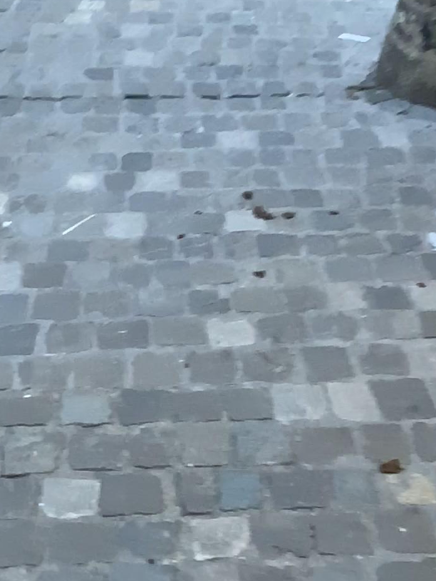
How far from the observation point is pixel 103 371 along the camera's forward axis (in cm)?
185

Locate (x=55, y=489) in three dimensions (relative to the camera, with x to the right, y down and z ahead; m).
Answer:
(-0.26, 0.31, 1.62)

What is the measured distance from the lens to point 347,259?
2160 millimetres

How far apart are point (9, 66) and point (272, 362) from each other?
1.45m

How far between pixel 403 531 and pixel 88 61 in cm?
182

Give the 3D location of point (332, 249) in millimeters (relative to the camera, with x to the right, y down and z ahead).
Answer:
(248, -89, 2188)

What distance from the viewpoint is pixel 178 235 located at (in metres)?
2.22

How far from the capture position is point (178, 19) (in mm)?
3172

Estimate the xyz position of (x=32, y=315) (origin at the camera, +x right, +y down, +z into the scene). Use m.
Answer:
(-0.37, 0.05, 1.98)

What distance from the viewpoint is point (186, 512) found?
1.59 meters

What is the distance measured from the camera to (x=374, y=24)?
126 inches

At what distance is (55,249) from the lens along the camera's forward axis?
2.16 meters

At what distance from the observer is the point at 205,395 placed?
181cm

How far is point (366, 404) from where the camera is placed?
71.0 inches
